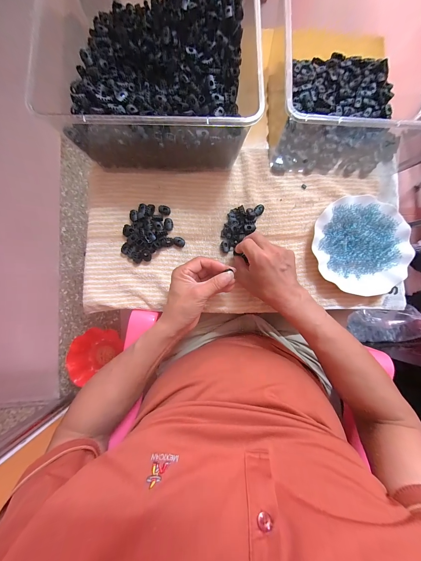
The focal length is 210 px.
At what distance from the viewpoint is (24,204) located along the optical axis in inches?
36.85

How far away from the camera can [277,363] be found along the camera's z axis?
1.054 feet

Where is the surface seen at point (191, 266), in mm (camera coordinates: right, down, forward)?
(-30, -22, 326)

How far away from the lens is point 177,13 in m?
0.352

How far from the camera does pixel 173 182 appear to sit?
409 millimetres

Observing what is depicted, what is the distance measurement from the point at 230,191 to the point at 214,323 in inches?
10.45

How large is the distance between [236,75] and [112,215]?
0.322m

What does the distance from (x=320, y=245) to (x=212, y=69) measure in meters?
0.351

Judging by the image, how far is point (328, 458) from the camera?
216mm

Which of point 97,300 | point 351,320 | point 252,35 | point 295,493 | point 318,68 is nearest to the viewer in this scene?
point 295,493

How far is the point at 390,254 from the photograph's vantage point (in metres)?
0.388

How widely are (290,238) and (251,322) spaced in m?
0.189

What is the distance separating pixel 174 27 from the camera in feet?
1.177

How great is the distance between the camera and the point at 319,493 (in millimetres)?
190

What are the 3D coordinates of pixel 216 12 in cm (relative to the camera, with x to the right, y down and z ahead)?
(1.0, -43.0, 33.6)

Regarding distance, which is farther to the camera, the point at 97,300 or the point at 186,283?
the point at 97,300

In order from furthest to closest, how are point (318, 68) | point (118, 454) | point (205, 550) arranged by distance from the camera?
point (318, 68) → point (118, 454) → point (205, 550)

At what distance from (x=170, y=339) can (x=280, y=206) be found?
319mm

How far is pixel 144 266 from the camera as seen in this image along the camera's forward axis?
15.30 inches

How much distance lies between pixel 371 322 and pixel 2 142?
162.9 cm

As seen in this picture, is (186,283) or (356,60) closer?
(186,283)

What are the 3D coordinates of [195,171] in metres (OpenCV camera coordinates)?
(-0.029, -0.211, 0.409)

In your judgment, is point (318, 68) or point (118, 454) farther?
point (318, 68)
